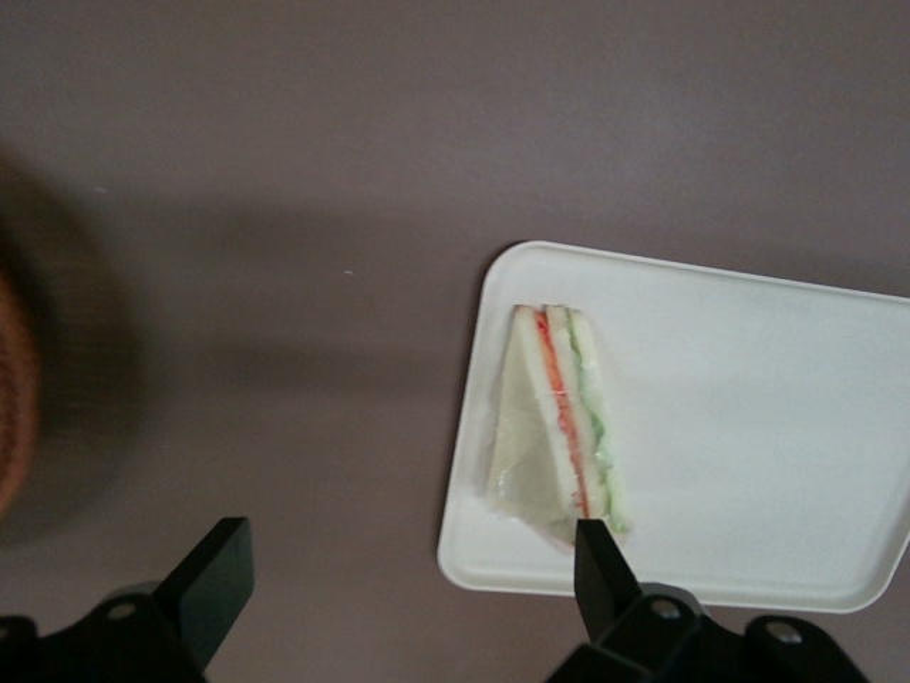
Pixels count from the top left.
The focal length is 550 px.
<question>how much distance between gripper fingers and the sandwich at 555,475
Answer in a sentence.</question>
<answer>Distance is 16.6 centimeters.</answer>
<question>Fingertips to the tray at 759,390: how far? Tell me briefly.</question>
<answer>Around 33.3 centimeters to the tray.</answer>
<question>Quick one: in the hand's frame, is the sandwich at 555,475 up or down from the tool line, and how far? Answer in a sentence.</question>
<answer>Move the gripper 4.4 centimeters down.</answer>
